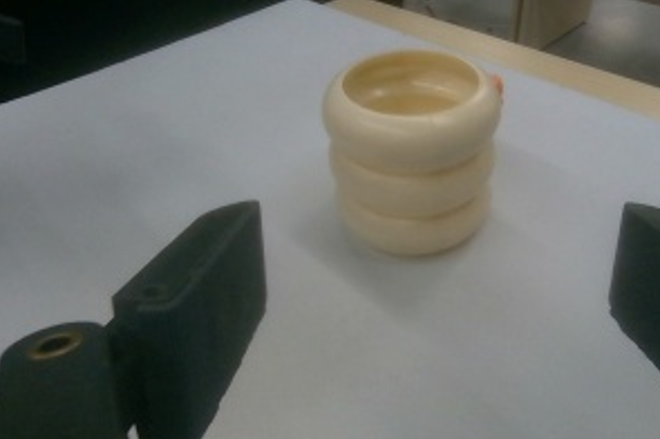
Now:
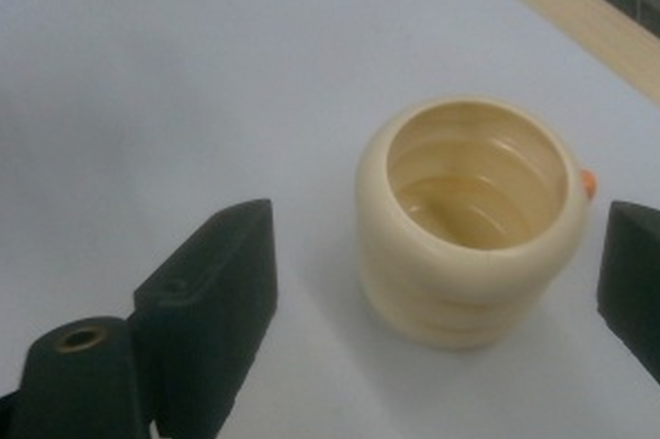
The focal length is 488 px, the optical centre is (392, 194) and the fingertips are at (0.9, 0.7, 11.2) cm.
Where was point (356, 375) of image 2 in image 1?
[352, 292]
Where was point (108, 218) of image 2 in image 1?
[111, 234]
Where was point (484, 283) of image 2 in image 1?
[433, 145]
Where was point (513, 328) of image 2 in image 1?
[478, 234]
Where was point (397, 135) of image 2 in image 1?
[346, 75]
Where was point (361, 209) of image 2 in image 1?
[331, 128]
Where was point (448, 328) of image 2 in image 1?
[420, 217]
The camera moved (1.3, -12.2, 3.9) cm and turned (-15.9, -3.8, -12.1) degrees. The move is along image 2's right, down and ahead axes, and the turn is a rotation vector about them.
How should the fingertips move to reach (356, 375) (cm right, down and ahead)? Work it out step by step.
Match in image 1: (352, 292)
Lens distortion: small
Without the rotation = (352, 292) rotated by (15.9, 3.8, 12.1) degrees = (380, 149)
Disparity in y = 149 − 375 = -226 px
Pixels from centre = 149 − 194 = -45 px
Depth = (focal length × move down − pixels from centre × move ahead) / disparity = (488 × (-12.2) − (-45) × 3.9) / (-226) = (-5953.6 − (-175.5)) / (-226) = -5778.1 / (-226) = 25.6 cm
Right of the camera = (x − centre x) × depth / focal length = (356 − 392) × 25.6 / 488 = -1.9 cm
Down from the camera = (y − centre y) × depth / focal length = (375 − 194) × 25.6 / 488 = 9.5 cm
Offset = (right, down, depth) − fingertips = (-1.9, 9.5, 25.6) − (0.9, 0.7, 11.2) = (-2.8, 8.8, 14.4) cm
Is that point where the fingertips would close? no
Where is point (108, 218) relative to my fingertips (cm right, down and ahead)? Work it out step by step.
Match in image 1: (111, 234)
Lens distortion: small
Without the rotation = (111, 234) rotated by (15.9, 3.8, 12.1) degrees = (157, 42)
Disparity in y = 42 − 218 = -176 px
Pixels from centre = 42 − 194 = -152 px
Depth = (focal length × move down − pixels from centre × move ahead) / disparity = (488 × (-12.2) − (-152) × 3.9) / (-176) = (-5953.6 − (-592.8)) / (-176) = -5360.8 / (-176) = 30.5 cm
Right of the camera = (x − centre x) × depth / focal length = (108 − 392) × 30.5 / 488 = -17.8 cm
Down from the camera = (y − centre y) × depth / focal length = (218 − 194) × 30.5 / 488 = 1.5 cm
Offset = (right, down, depth) − fingertips = (-17.8, 1.5, 30.5) − (0.9, 0.7, 11.2) = (-18.7, 0.8, 19.3) cm
Is that point where the fingertips would close? no
